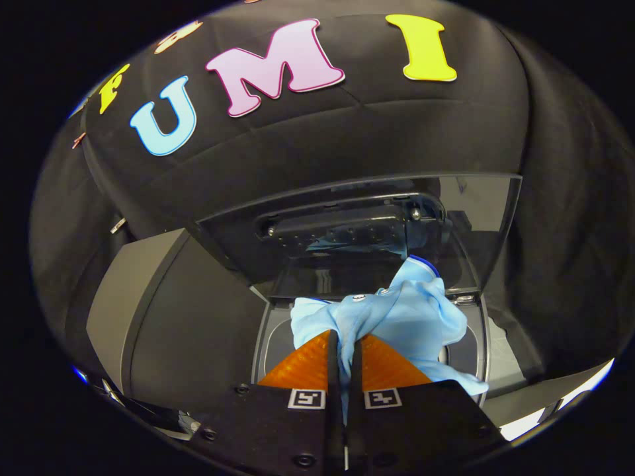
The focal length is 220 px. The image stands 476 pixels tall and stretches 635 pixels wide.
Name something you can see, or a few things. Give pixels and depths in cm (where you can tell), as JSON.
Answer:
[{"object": "light blue shirt", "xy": [401, 317], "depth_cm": 12.9}, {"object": "grey washing machine", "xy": [182, 330]}]

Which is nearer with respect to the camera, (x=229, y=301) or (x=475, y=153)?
(x=229, y=301)

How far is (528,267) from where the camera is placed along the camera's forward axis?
471 millimetres

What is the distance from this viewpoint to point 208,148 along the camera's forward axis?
2.223ft

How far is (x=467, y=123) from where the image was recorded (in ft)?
1.551

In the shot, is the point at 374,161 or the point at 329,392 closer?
the point at 329,392

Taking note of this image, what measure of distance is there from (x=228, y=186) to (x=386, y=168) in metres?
0.618

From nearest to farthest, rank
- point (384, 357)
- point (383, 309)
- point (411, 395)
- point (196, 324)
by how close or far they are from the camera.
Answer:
point (411, 395) < point (384, 357) < point (383, 309) < point (196, 324)

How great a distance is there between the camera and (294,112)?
56.0 cm

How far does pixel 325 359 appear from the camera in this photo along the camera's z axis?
94 millimetres

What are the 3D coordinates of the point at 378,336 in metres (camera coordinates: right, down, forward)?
(0.037, 0.073, 0.123)

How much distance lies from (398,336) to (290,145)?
2.294 feet

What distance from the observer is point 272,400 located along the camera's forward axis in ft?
0.184

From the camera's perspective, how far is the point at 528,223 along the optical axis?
0.467 meters

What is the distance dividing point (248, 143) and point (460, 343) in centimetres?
83.3

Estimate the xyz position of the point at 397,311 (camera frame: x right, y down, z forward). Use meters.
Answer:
(0.053, 0.058, 0.133)

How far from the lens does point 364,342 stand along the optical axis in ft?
0.368
